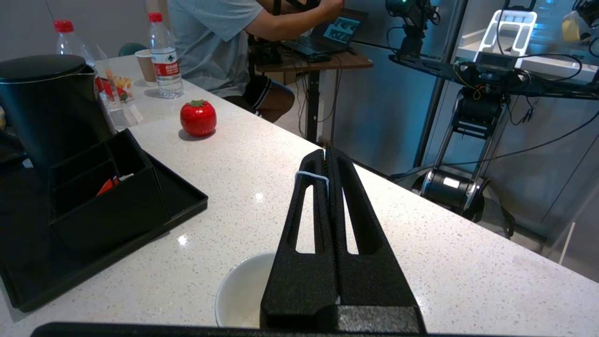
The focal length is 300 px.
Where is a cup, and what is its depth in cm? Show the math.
Position in the image: (144, 56)
Edges: (141, 50), (153, 81)
Size in pixels = √((153 − 141)² + (81 − 50)²) = 33 px
Real size ≈ 9.3 cm
Distance = focal length × real size / size in pixels = 300 × 9.3 / 33 = 84.5 cm
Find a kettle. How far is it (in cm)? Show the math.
Position in the image: (50, 102)
Edges: (30, 56), (82, 150)
Size in pixels = √((82 − 30)² + (150 − 56)²) = 107 px
Real size ≈ 16.3 cm
Distance = focal length × real size / size in pixels = 300 × 16.3 / 107 = 45.7 cm
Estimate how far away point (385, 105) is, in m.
1.67
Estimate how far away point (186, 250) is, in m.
0.40
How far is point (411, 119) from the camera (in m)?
1.59
